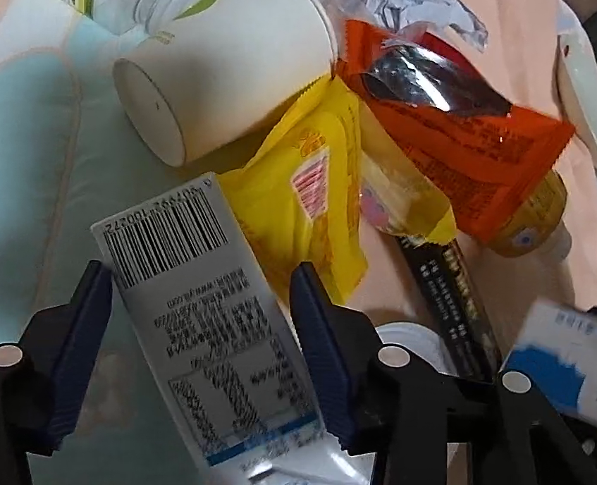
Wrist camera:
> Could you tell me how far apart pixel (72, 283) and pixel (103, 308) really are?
Approximately 0.07 meters.
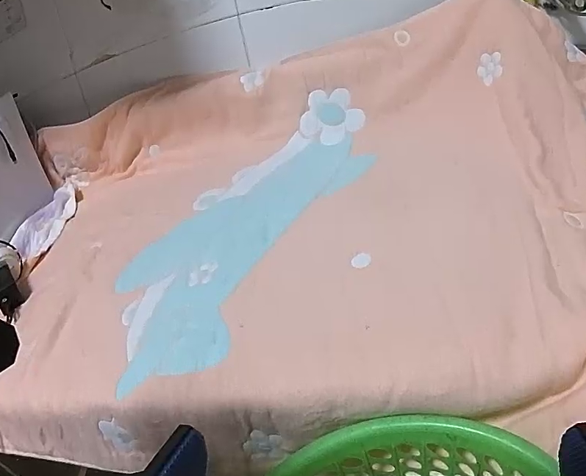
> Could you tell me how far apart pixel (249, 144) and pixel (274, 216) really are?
Approximately 0.23 meters.
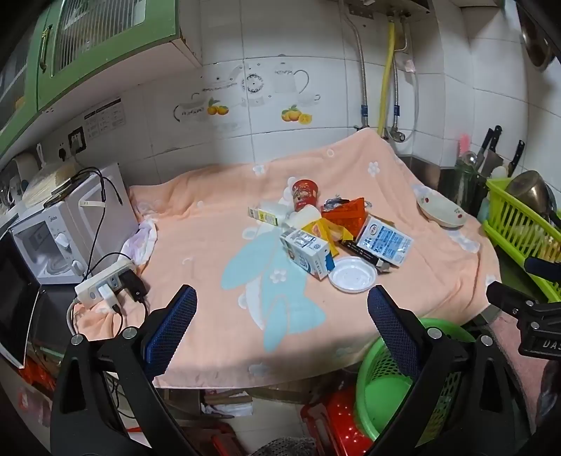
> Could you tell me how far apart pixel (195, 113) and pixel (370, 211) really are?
Approximately 0.60 meters.
